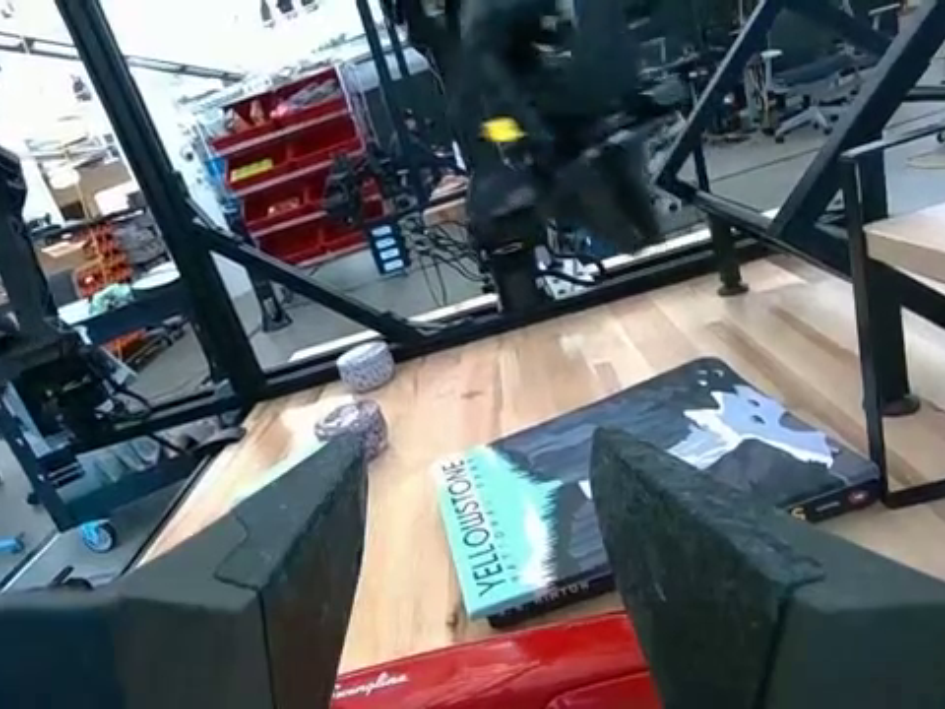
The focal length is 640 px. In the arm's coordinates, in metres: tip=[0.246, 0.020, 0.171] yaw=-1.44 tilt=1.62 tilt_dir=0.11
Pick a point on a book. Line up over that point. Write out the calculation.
Book: pixel (556, 489)
Where the gripper would land: below the picture
Error right in the picture: about 0.017 m
Error up in the picture: about 0.241 m
Picture right, in the arm's axes = (cos(yaw), sin(yaw)) = (cos(-1.44), sin(-1.44)) = (0.130, -0.991)
Picture up, in the arm's axes = (-sin(yaw), cos(yaw)) = (0.991, 0.130)
Move = error right * picture right + error up * picture up = 0.017 * (0.130, -0.991) + 0.241 * (0.991, 0.130) = (0.241, 0.014) m
New position = tip + move = (0.246, 0.020) + (0.241, 0.014) = (0.487, 0.034) m
Distance to move = sqrt(0.241^2 + 0.014^2) = 0.241 m
Lined up before the move (within 0.02 m)? 0.241 >= 0.02, so no
